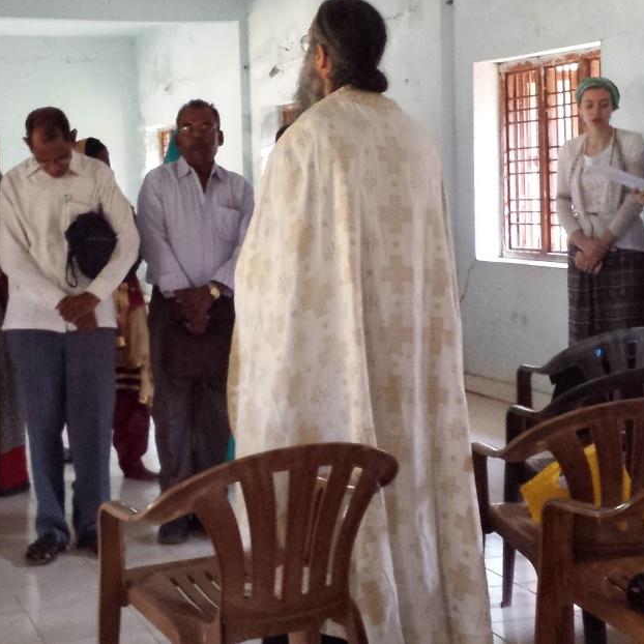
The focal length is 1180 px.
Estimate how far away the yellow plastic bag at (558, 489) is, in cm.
288.3
